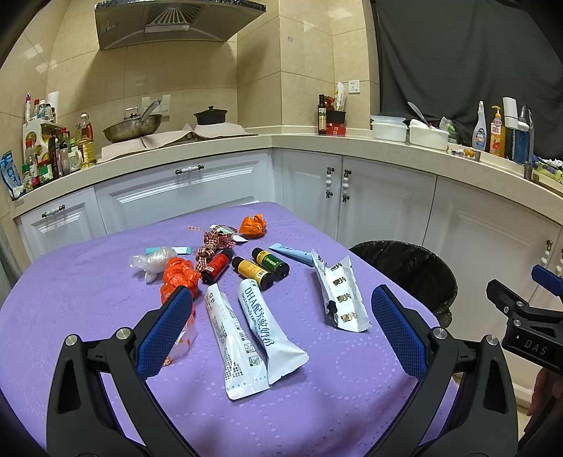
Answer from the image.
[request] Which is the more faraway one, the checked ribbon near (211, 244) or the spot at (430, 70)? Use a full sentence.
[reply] Of the two, the checked ribbon near (211, 244) and the spot at (430, 70), the farther is the spot at (430, 70).
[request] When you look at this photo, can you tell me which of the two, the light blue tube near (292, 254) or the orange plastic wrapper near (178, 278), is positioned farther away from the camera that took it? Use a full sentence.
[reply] Of the light blue tube near (292, 254) and the orange plastic wrapper near (178, 278), the more distant from the viewpoint is the light blue tube.
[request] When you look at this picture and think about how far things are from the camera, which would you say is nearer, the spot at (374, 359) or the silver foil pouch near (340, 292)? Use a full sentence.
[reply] Depth-wise, of the spot at (374, 359) and the silver foil pouch near (340, 292), the nearer is the spot at (374, 359).
